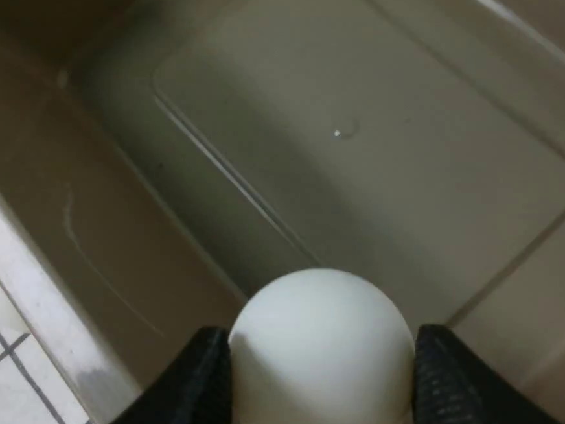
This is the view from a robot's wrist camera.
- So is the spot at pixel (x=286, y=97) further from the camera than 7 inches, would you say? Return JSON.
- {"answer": true}
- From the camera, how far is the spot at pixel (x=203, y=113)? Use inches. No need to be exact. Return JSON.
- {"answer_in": 11}
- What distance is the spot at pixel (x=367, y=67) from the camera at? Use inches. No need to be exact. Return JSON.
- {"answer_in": 11}
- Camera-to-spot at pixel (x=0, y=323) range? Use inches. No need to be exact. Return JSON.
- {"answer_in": 11}
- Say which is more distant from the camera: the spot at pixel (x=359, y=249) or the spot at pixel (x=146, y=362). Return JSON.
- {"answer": "spot at pixel (x=359, y=249)"}
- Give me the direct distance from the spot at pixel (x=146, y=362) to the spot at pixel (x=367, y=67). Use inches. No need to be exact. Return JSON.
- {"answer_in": 7}
